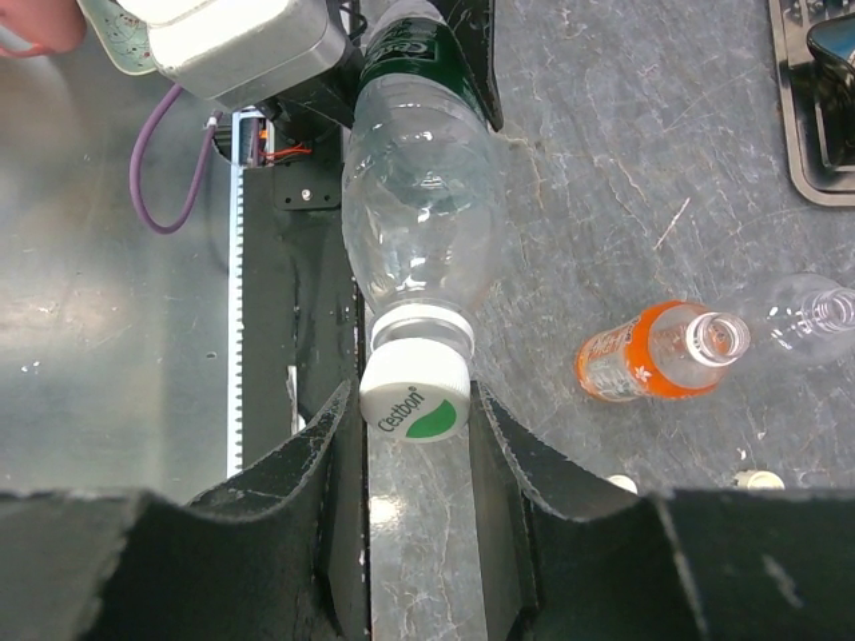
**Question:** From the camera's view, which side of the white bottle cap at (414, 390) should I push, right or left, to slide it toward the orange bottle at (675, 350)?
**Answer:** left

**Question:** A robot reported the orange bottle at (675, 350) as the less distant object compared with the white bottle cap at (414, 390). Was that report accurate?
**Answer:** no

**Question:** Turn the picture a quarter turn clockwise: would the white bottle cap at (414, 390) be above or below the orange bottle at (675, 350)?
**Answer:** above

